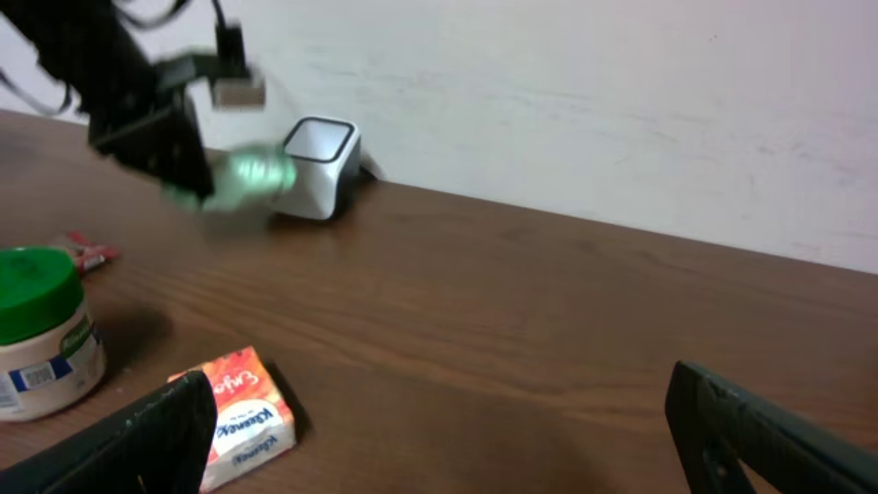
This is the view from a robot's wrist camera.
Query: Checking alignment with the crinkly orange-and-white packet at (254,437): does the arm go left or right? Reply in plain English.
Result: The crinkly orange-and-white packet at (254,437) lies to the gripper's left.
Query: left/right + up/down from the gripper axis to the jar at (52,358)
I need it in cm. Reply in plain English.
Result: Aligning the claw with the jar at (52,358) in the tool frame takes 21.3 centimeters left and 8.8 centimeters down.
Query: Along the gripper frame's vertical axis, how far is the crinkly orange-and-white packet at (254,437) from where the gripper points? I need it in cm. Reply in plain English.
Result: The TCP, moving up or down in the tool frame to center on the crinkly orange-and-white packet at (254,437), needs to go 12.0 centimeters down.
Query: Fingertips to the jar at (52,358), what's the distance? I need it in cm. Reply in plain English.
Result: The jar at (52,358) lies roughly 26.1 centimeters from the fingertips.
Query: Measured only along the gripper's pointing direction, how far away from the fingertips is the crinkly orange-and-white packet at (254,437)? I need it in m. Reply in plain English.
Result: The forward distance from the fingertips along the gripper's axis to the crinkly orange-and-white packet at (254,437) is 0.099 meters.
